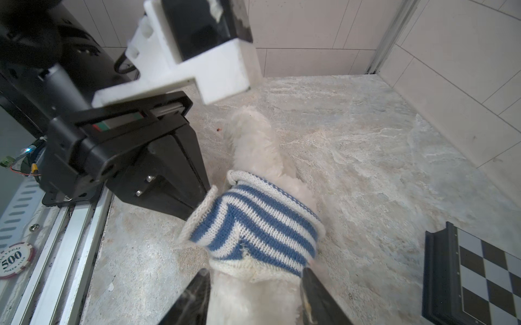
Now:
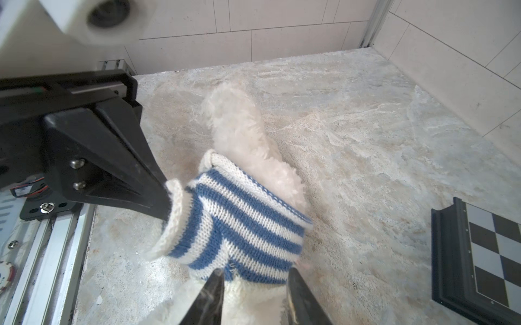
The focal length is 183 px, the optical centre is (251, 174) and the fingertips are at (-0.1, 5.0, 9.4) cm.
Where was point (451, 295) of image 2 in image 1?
[439, 312]
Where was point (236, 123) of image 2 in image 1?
[254, 144]
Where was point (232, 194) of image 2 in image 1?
[257, 199]
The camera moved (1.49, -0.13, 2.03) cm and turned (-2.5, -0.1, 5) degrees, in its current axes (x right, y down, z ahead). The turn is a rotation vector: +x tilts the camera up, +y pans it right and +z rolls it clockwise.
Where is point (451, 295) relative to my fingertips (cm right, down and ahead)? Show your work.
Match in image 1: (439, 312)
Lens distortion: small, but non-square pixels can throw off triangulation
Depth ≈ 20.2 cm
Right of the camera ≈ 22.2 cm
Down from the camera ≈ 12.3 cm
Offset = (right, down, depth) - fingertips = (22.2, 12.3, 20.2) - (-0.1, 5.0, 9.4) = (22.3, 7.3, 10.8) cm
Between the fingers? no
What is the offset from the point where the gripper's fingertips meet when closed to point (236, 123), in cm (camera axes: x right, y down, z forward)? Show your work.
Match in image 1: (254, 144)
Lens distortion: small
Corrected for the turn = (254, 144) rotated by (2.5, 0.1, -5) degrees = (251, 136)
Shift in x = 251 - 236 = 15 px
Pixels from centre = 251 - 251 = 0 px
Depth = (focal length · move right - pixels from centre · move ahead) / shift = (183 · 1.49 - 0 · 2.03) / 15 = (272.67 - 0) / 15 = 272.67 / 15 = 18.2 cm
Right of the camera ≈ -1.5 cm
Down from the camera ≈ -4.7 cm
Offset = (right, down, depth) - fingertips = (-1.5, -4.7, 18.2) - (-0.1, 5.0, 9.4) = (-1.4, -9.7, 8.8) cm
Between the fingers? no
